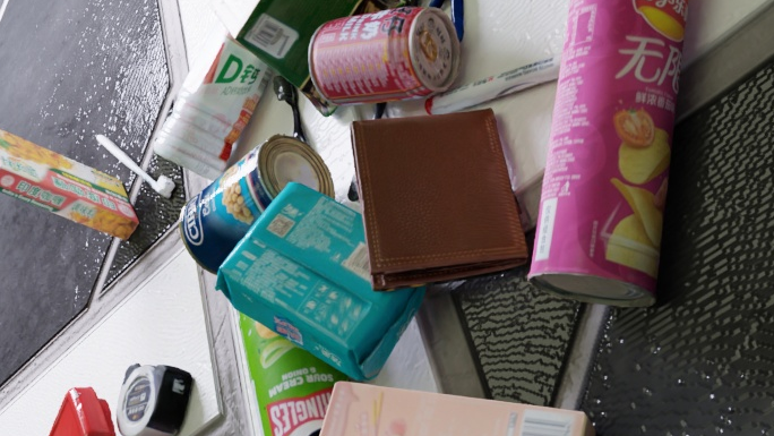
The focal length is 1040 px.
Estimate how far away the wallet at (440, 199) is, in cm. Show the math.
Edge pixels: (427, 115), (453, 280)
Actual span parallel to the image plane ~ 10.9 cm
Span in the image = sqrt((453 - 427)**2 + (280 - 115)**2) = 167 px
Distance = focal length * actual span / span in the image = 1040 * 10.9 / 167 = 67.9 cm
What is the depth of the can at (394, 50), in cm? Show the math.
Edge pixels: (309, 65), (461, 47)
Actual span parallel to the image plane ~ 11.1 cm
Span in the image = sqrt((461 - 309)**2 + (65 - 47)**2) = 153 px
Distance = focal length * actual span / span in the image = 1040 * 11.1 / 153 = 75.5 cm
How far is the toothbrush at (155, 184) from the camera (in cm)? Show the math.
Edge pixels: (95, 138), (174, 190)
Actual span parallel to the image plane ~ 9.7 cm
Span in the image = sqrt((174 - 95)**2 + (190 - 138)**2) = 95 px
Distance = focal length * actual span / span in the image = 1040 * 9.7 / 95 = 106.2 cm
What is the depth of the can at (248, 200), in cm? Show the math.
Edge pixels: (184, 245), (321, 157)
Actual span parallel to the image plane ~ 12.7 cm
Span in the image = sqrt((321 - 184)**2 + (245 - 157)**2) = 163 px
Distance = focal length * actual span / span in the image = 1040 * 12.7 / 163 = 81.0 cm
